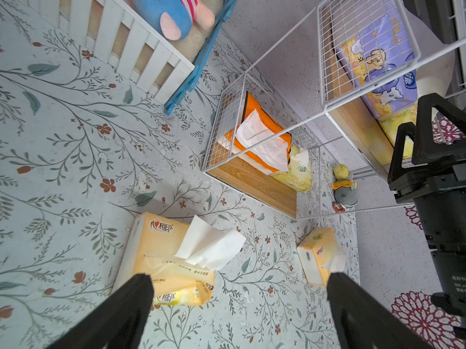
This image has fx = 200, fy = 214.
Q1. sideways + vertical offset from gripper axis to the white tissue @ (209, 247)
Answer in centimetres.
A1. 4.5 centimetres left; 10.2 centimetres down

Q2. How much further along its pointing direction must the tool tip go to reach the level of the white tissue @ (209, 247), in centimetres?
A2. 11.7 centimetres

